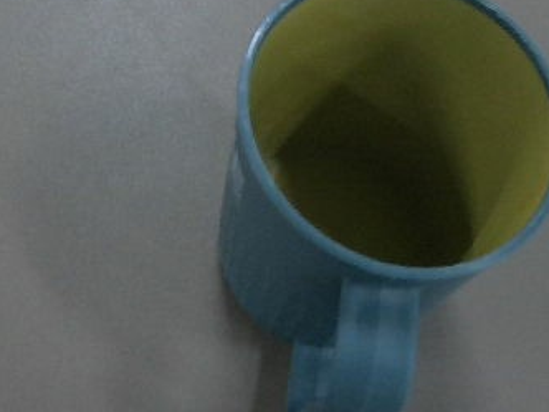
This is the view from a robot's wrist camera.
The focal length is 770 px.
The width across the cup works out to 64 millimeters.
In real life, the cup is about 117 millimeters long.
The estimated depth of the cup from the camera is 272 millimeters.
